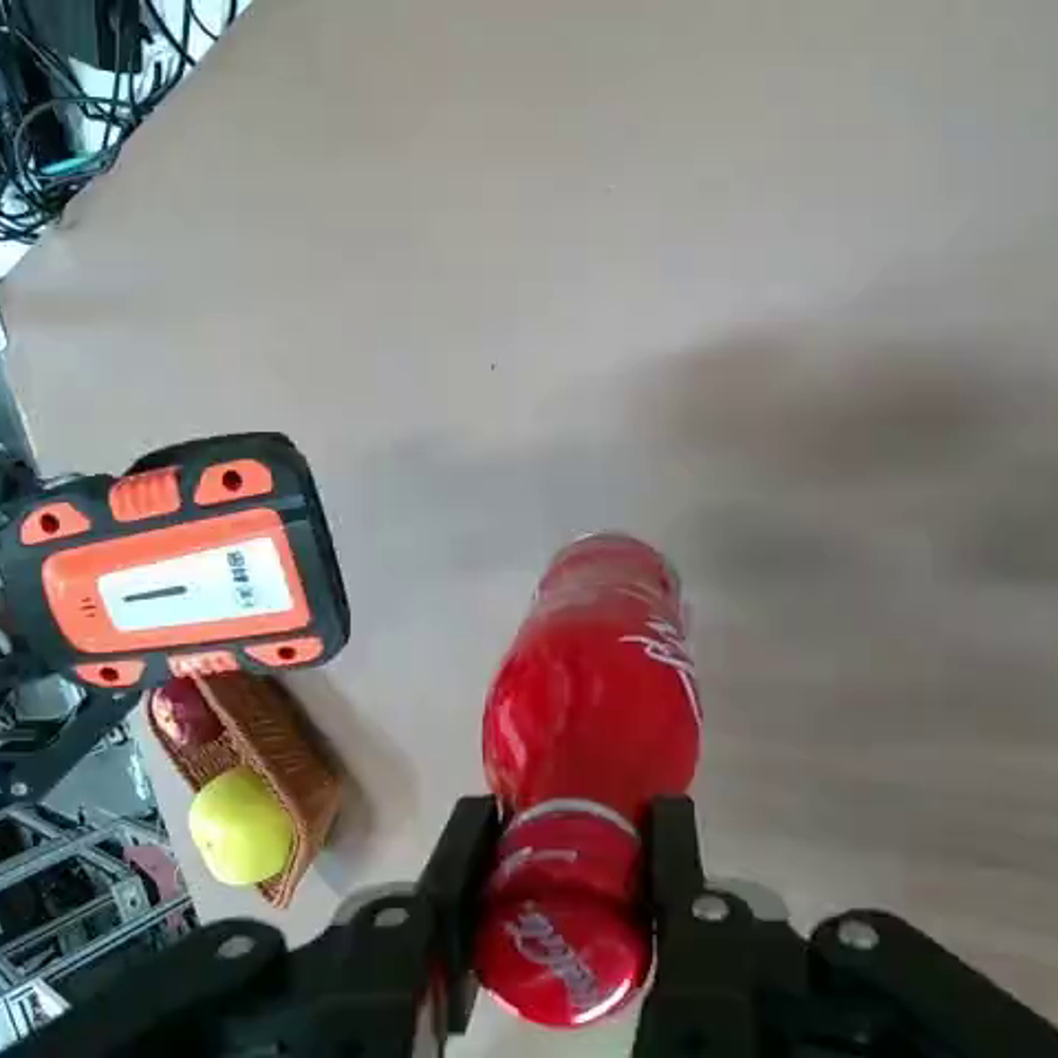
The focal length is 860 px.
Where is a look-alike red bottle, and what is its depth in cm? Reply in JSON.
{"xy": [591, 726], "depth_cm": 16.6}
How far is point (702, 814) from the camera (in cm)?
52.6
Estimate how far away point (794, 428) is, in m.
0.416
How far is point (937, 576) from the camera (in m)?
0.389
